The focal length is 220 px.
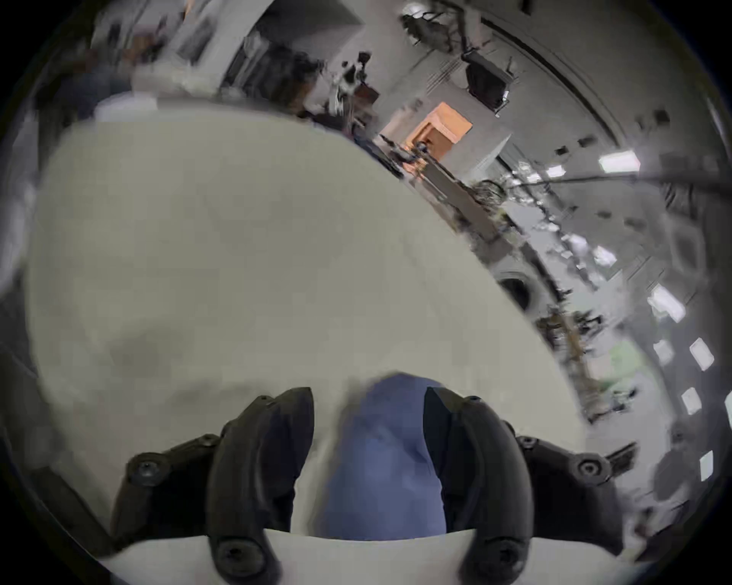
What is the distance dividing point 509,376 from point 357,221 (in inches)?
16.58

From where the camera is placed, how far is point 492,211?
4.501ft

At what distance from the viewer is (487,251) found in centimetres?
159.7

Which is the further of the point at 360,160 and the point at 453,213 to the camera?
the point at 453,213

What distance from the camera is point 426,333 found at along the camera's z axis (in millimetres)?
282

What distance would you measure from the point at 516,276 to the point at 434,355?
4.813 ft

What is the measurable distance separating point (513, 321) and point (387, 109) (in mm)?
6190

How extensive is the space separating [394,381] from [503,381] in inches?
10.61

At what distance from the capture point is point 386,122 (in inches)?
178.38

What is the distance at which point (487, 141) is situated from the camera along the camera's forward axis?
14.239ft

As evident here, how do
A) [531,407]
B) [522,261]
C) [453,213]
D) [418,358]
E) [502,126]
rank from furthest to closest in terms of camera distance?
[502,126] → [453,213] → [522,261] → [531,407] → [418,358]

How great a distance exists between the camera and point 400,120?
4600 mm

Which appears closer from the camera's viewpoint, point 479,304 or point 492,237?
point 479,304

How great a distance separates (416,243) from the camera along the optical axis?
1.451 feet

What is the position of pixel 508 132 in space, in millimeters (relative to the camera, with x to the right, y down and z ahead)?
(3842, -4364, 3960)

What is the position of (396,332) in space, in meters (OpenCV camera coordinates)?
(0.035, 0.046, 0.250)

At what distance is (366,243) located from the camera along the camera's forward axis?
32.5cm

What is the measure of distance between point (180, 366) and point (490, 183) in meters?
1.889

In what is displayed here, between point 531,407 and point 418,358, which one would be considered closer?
point 418,358

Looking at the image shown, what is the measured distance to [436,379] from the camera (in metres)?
0.242

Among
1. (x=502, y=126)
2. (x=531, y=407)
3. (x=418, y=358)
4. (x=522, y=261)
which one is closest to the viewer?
(x=418, y=358)

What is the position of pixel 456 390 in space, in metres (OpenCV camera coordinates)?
(0.118, 0.128, 0.250)

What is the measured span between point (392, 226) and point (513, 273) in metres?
1.356
